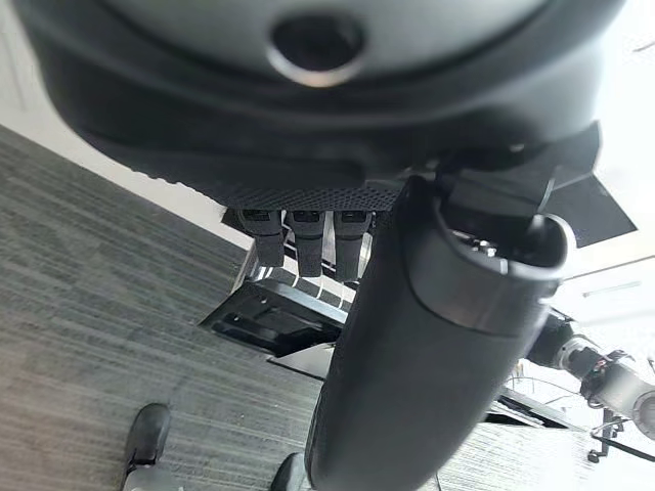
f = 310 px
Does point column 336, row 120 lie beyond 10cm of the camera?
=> No
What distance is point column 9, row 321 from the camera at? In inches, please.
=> 23.4in
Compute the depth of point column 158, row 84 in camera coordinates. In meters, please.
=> 0.052m
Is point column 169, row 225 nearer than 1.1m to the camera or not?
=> Yes
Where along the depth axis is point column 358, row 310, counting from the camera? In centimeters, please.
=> 7.8cm
